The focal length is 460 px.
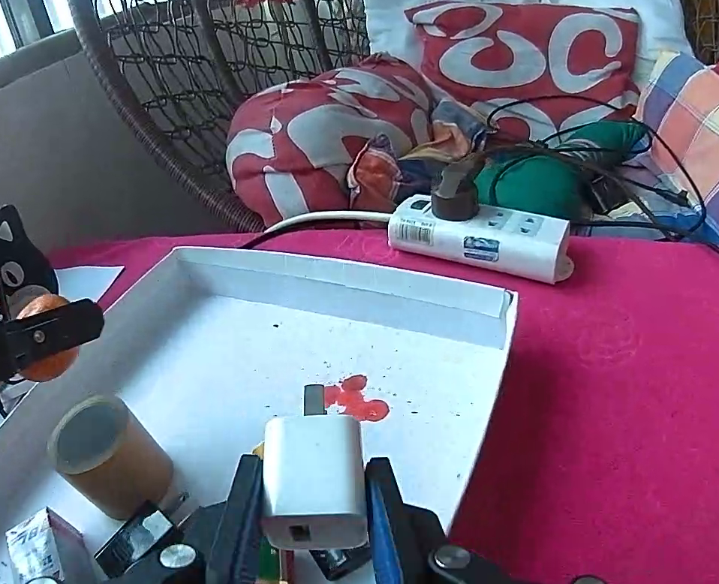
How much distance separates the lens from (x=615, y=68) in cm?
58.2

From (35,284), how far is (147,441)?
24.1 cm

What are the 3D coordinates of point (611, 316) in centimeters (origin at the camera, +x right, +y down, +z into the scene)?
(15.9, 1.1, 26.0)

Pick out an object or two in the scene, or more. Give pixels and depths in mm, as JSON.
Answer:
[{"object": "white charger", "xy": [314, 479], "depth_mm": 104}]

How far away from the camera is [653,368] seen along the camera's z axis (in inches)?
8.79

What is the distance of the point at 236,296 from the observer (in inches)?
13.16

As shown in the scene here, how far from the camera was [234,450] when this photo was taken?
0.751 ft

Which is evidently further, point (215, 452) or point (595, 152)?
point (595, 152)

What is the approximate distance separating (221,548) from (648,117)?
664mm

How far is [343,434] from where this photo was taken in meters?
0.11

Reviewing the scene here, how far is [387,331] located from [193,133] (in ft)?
1.15

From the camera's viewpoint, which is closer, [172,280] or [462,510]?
[462,510]

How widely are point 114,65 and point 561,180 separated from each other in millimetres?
468

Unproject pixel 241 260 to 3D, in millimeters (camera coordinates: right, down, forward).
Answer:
(-82, -23, 316)

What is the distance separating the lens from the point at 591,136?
0.51m

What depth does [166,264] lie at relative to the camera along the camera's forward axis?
12.99 inches

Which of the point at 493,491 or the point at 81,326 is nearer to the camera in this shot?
the point at 81,326

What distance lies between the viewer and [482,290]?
243 millimetres
